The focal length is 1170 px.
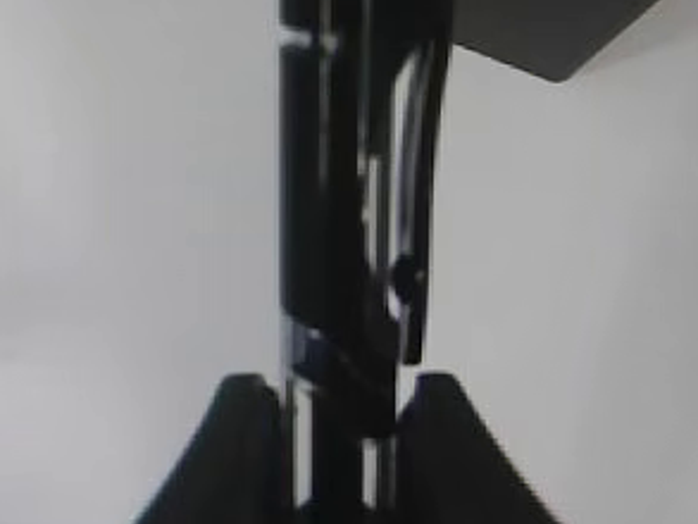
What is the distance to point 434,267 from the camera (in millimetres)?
330

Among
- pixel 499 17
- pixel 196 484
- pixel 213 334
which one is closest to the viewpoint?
pixel 196 484

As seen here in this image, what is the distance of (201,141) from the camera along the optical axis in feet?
1.08

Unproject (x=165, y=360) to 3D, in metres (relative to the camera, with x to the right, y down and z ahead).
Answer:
(-0.051, 0.027, 0.327)

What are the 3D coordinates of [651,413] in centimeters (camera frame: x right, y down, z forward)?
(8.4, 4.2, 33.1)

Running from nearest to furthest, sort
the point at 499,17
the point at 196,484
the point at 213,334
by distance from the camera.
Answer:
the point at 196,484 → the point at 499,17 → the point at 213,334

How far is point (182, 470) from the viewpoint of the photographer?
0.321 feet

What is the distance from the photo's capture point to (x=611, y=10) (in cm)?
25.5

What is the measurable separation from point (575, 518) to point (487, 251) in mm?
76

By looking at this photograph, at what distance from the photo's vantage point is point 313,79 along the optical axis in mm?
99

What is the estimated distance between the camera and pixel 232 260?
1.078 feet

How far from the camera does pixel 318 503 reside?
0.359 feet

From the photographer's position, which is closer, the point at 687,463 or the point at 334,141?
the point at 334,141

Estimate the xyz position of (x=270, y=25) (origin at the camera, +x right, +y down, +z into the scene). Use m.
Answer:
(-0.023, -0.068, 0.332)

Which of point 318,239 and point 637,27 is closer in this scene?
point 318,239

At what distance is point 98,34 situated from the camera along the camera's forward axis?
0.33 meters

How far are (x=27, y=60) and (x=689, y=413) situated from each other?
21.1cm

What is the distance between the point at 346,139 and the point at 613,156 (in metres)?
0.25

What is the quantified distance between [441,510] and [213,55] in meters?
0.26

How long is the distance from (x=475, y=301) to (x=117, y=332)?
100 mm

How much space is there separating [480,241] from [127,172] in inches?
4.00

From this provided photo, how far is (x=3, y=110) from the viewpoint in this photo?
0.33 metres
